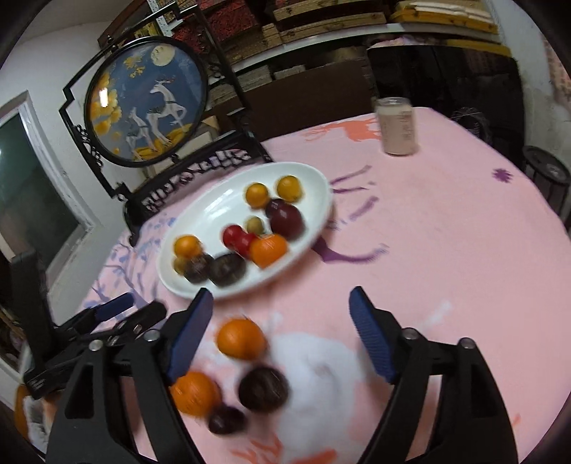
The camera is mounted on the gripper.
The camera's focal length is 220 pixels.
What is the depth value of the pink patterned counter at (446,250)? Reply in plain English.
Answer: Depth: 168 mm.
How far is the dark round fruit at (263,390) from me, looking through this camera? Reply in plain English.
Answer: 130 mm from the camera.
Verify: the point at (361,297) has smaller depth from the camera than the point at (389,266).
Answer: Yes
Tell me how far into the scene the point at (378,317) sits, measured from the camera. Reply in plain English.
Answer: The camera is 86 mm from the point at (378,317).
